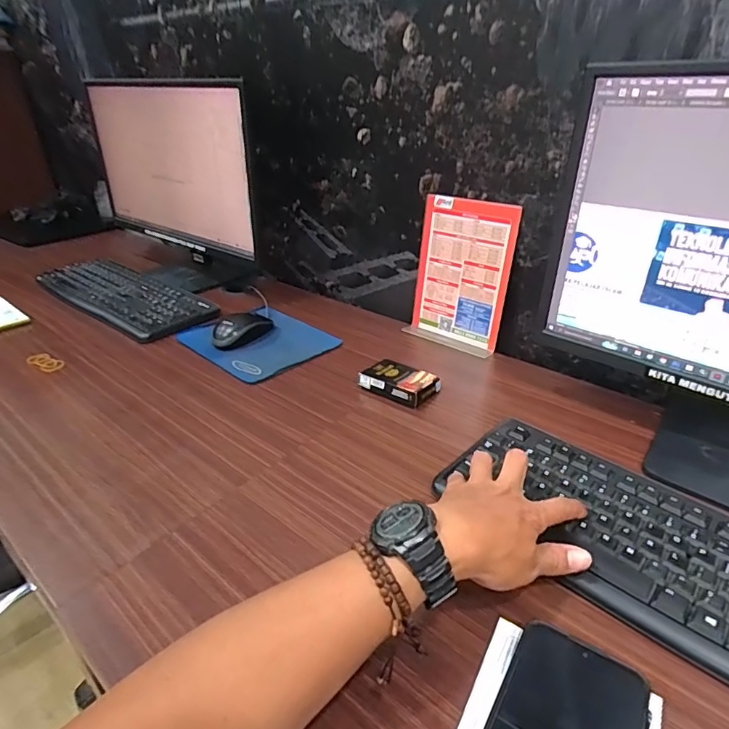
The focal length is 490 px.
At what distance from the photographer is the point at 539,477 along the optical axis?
469mm

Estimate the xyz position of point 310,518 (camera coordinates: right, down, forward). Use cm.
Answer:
(-5.1, 14.5, 45.7)

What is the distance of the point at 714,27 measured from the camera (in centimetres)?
46.9

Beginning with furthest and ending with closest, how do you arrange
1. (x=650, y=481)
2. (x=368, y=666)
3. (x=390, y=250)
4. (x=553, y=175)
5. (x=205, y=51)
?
(x=205, y=51), (x=390, y=250), (x=553, y=175), (x=650, y=481), (x=368, y=666)

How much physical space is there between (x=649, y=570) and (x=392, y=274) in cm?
59.8

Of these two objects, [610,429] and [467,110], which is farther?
[467,110]

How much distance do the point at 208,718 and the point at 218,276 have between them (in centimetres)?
88.5

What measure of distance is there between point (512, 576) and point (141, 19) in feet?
4.240

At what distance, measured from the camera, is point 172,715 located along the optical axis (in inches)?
9.47

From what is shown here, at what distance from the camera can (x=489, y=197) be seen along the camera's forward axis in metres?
0.680

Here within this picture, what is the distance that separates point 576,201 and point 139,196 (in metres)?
0.912

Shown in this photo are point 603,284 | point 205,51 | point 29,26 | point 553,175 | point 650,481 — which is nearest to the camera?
point 650,481

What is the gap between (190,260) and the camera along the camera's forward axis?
1.090 m

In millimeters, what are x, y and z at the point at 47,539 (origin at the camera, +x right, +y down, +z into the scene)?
(-285, 157, 436)

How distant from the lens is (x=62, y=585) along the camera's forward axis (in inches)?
15.78

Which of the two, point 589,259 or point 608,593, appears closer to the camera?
point 608,593

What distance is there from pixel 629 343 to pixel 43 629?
1.397 metres

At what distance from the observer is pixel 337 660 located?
27.4 centimetres

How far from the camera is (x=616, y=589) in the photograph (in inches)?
14.56

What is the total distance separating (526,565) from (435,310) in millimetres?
496

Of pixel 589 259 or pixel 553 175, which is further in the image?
pixel 553 175

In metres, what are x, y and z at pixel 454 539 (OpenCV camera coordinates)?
(0.057, 0.112, 0.311)

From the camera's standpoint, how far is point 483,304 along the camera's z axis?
725 mm
